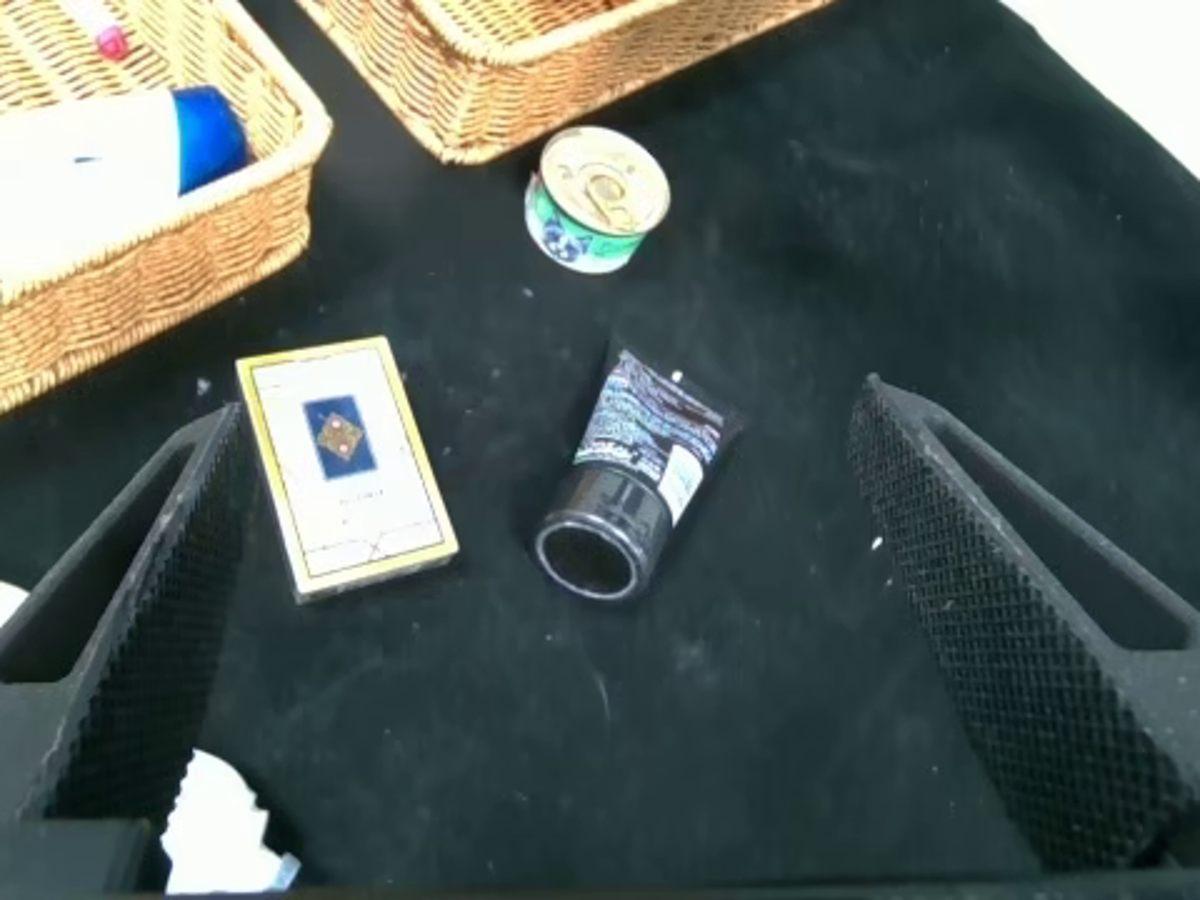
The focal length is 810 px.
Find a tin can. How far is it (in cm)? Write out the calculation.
Pixel: (598, 186)
Opposite edges: (548, 251), (635, 142)
Span in the image = √((635 − 548)² + (251 − 142)²) = 139 px
True span ≈ 6.9 cm
Depth = focal length × true span ÷ span in the image = 810 × 6.9 ÷ 139 = 40.2 cm
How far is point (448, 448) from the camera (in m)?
0.336
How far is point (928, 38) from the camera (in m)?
0.586
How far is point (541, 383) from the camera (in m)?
0.363
